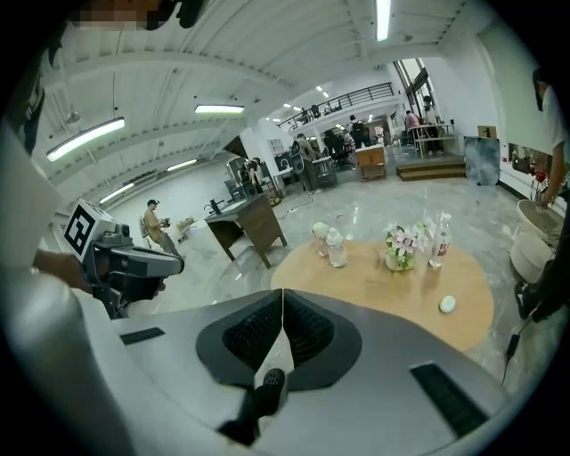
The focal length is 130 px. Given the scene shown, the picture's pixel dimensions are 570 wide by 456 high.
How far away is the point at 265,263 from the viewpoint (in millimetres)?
1467

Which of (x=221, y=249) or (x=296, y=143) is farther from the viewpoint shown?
(x=296, y=143)

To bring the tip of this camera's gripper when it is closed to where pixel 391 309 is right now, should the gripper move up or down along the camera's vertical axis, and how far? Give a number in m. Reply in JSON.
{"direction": "down", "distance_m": 0.233}

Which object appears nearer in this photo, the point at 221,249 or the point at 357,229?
the point at 357,229

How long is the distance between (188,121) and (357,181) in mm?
4329

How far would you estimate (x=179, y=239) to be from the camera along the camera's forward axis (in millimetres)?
4607

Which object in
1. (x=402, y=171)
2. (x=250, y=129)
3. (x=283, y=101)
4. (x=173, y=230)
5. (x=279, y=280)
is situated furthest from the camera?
(x=173, y=230)

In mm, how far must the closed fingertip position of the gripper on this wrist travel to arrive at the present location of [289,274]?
615

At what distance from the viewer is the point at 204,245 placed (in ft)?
8.52

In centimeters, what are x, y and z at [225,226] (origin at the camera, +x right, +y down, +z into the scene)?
(-85.2, 2.8, 185.8)

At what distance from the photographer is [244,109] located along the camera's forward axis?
2.81m

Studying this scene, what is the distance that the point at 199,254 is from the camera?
276.3 cm

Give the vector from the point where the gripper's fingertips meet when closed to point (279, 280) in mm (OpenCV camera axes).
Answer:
(-21, 237, 566)

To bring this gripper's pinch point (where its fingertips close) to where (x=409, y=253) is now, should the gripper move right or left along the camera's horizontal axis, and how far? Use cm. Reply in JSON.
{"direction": "right", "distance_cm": 43.1}

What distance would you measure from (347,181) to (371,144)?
46.27 inches

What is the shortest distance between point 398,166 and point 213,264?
4223 mm

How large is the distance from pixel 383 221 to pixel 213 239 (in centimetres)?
270.0

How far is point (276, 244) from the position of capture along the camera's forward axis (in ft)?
6.29

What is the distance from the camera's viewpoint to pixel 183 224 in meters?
4.41

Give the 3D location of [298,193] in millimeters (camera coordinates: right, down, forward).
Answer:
(423, -927, 3938)

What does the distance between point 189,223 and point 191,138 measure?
9.843 feet

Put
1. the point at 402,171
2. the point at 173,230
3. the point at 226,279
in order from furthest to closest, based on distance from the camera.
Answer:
the point at 173,230
the point at 402,171
the point at 226,279

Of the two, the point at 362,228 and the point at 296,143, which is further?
the point at 296,143

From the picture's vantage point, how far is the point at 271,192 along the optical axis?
3.97 m

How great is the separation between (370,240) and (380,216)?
509mm

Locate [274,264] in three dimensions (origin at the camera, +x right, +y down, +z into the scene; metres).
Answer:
(-0.115, 0.460, 1.533)

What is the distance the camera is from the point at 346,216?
184.8 centimetres
